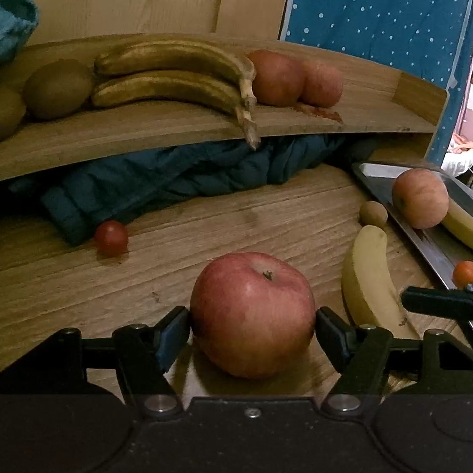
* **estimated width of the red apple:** 5.9 cm.
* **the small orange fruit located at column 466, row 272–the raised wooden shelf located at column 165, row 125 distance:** 28.5 cm.
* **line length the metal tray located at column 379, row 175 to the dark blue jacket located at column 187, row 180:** 26.2 cm.
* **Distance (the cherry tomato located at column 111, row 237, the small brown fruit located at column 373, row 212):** 23.1 cm.
